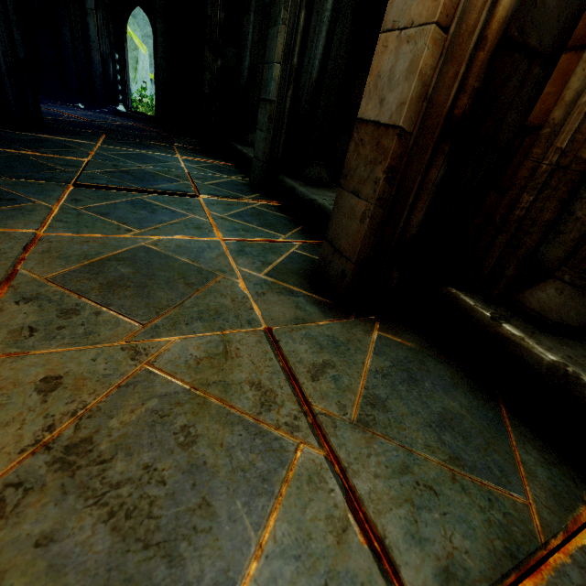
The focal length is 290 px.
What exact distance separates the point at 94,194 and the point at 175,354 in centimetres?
218

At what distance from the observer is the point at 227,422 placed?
962mm

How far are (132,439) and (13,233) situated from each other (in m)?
1.63

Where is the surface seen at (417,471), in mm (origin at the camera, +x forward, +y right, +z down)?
(954, 407, 580)

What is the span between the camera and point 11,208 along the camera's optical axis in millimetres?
1964

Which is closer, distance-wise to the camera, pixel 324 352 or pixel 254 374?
pixel 254 374

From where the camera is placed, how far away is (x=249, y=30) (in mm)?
4543

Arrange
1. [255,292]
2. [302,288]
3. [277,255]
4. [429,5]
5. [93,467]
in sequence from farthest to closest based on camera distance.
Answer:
[277,255] → [302,288] → [255,292] → [429,5] → [93,467]

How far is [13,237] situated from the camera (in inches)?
65.4

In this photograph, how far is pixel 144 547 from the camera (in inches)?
26.2

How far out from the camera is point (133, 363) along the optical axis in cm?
109

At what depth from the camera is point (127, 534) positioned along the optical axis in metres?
0.68

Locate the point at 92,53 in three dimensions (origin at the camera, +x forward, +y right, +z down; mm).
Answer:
(7652, -5249, -6253)

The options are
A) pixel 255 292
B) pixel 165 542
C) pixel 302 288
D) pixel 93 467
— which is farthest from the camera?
pixel 302 288

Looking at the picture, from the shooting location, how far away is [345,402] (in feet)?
3.72

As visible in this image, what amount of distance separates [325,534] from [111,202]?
2735mm

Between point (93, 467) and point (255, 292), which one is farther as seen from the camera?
point (255, 292)

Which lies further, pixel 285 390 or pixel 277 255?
pixel 277 255

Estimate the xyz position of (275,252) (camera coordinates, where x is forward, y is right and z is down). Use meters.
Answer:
(2.28, -0.14, -0.32)

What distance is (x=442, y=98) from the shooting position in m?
1.22

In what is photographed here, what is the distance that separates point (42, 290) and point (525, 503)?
2.06 metres

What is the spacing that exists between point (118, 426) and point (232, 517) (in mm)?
430

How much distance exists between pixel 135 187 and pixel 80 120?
5104 millimetres
